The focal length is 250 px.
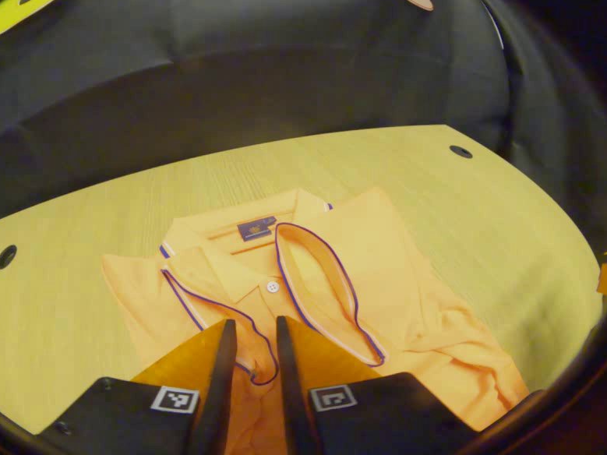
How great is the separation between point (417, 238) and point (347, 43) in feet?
1.315

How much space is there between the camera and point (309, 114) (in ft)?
1.393

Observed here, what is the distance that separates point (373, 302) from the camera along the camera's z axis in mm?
173

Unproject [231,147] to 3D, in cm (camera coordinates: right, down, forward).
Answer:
(-12.4, -16.3, 41.1)

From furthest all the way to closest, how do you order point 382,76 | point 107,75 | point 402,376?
point 382,76 → point 107,75 → point 402,376

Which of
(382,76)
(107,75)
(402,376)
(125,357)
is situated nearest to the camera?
(402,376)

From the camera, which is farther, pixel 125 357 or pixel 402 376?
pixel 125 357

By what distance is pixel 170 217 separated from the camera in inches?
10.80

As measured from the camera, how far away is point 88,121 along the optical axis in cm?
26.6

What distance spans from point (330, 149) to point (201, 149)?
228 mm

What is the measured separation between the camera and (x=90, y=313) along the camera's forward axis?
0.162 metres

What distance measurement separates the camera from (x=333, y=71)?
369mm

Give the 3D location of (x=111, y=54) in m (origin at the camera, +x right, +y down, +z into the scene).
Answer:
(-0.290, -0.323, 0.214)

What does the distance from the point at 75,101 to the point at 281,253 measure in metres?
0.443

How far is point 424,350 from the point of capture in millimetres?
150

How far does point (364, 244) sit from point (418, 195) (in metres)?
0.166

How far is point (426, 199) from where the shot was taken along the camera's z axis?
1.025ft

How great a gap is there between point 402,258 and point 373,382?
15.0cm

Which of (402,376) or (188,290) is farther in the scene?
(188,290)

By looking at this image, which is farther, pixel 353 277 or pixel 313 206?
pixel 313 206

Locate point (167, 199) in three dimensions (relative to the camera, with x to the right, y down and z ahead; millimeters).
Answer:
(-182, -42, 300)

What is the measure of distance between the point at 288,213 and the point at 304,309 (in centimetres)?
13.0

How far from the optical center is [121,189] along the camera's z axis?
31.2cm
